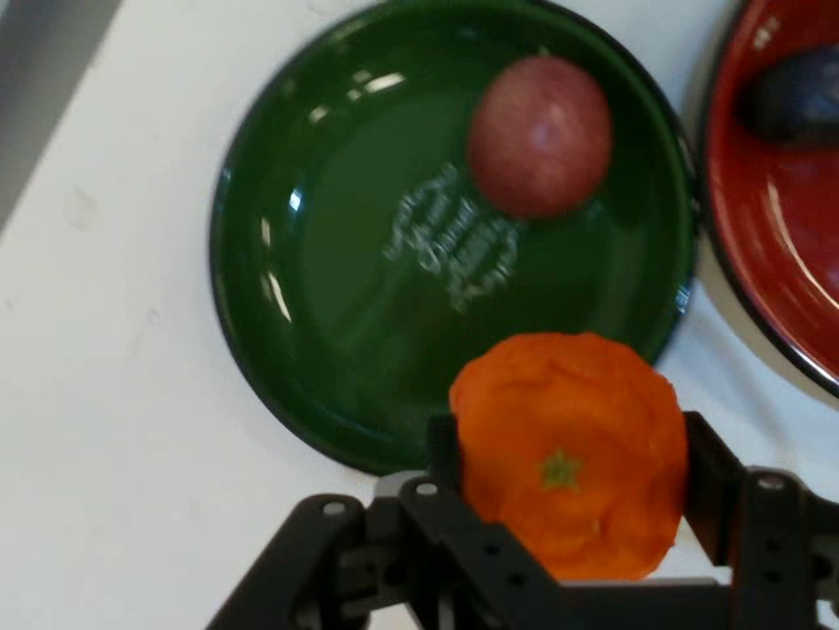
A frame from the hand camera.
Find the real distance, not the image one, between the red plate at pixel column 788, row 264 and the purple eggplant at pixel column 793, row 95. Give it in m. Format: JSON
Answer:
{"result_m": 0.070}
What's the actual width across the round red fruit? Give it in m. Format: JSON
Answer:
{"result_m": 0.059}
